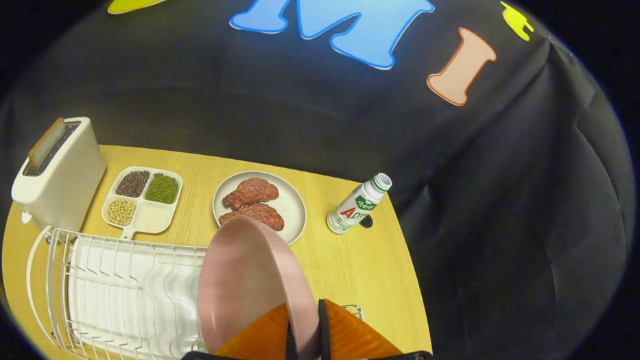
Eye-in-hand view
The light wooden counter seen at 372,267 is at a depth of 49.0 centimetres.
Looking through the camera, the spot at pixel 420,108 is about 54.4 centimetres away.
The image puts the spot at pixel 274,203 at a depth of 49.7 centimetres.
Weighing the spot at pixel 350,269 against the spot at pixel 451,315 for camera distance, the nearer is the spot at pixel 350,269.
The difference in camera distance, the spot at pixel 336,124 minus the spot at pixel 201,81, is 16.4 centimetres.
